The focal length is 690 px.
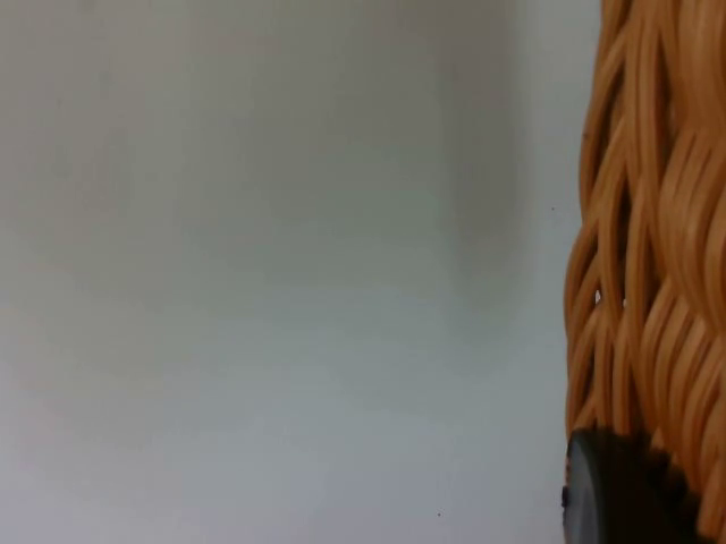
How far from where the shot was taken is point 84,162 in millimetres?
230

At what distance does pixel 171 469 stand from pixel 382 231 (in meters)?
0.123

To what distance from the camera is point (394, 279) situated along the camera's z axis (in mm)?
290

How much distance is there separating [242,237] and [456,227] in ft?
0.310

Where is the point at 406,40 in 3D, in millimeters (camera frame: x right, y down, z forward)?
(15, -95, 272)

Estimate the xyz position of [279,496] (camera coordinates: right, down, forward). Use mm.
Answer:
(-36, 87, 286)

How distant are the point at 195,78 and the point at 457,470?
20.6cm

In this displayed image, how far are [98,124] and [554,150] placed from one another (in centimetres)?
19.2

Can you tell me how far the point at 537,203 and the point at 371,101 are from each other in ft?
0.310

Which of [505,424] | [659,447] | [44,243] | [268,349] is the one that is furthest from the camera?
[505,424]

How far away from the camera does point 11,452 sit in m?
0.237

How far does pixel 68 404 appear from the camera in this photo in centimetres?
24.2

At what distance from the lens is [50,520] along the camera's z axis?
0.810 ft

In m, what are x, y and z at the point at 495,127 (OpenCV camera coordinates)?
(0.055, -0.067, 0.298)

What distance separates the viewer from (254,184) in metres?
0.256

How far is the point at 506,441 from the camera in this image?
13.22 inches

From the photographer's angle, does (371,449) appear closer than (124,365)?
No

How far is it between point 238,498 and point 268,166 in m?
0.131

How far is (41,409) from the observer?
9.39 inches

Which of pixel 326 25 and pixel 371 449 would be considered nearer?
pixel 326 25

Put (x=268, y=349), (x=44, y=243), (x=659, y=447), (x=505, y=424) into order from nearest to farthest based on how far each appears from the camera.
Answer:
(x=659, y=447), (x=44, y=243), (x=268, y=349), (x=505, y=424)

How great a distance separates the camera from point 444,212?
0.968 feet

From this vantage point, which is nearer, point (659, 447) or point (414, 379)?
point (659, 447)
